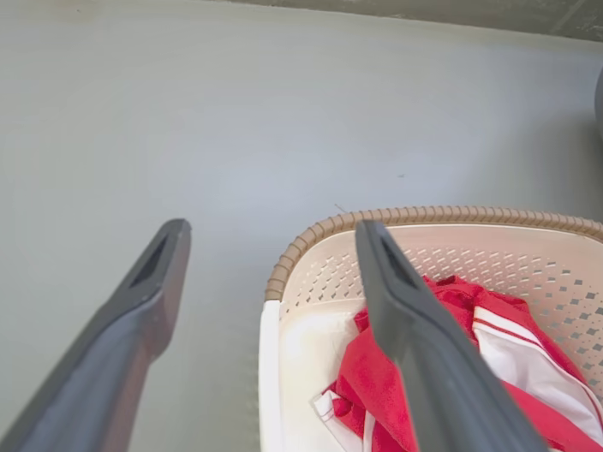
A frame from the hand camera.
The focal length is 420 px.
Operator: Out of the surface at (60, 217) and the surface at (537, 120), which is closer in?
Robot: That would be the surface at (60, 217).
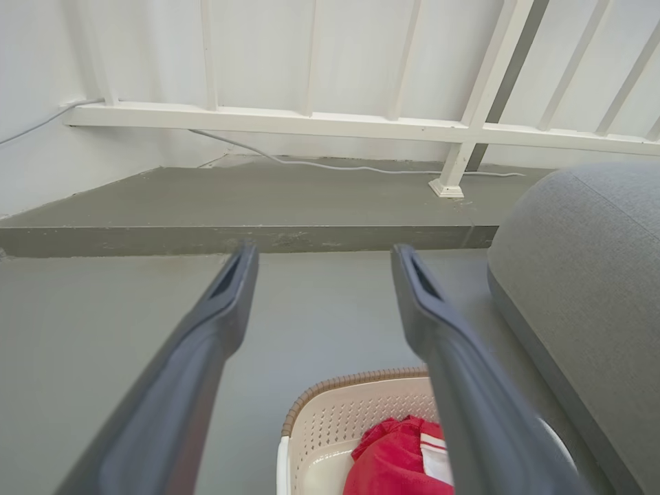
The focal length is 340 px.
Operator: Out of the surface at (649, 423) and the surface at (91, 293), which is closer in?
Robot: That would be the surface at (649, 423).
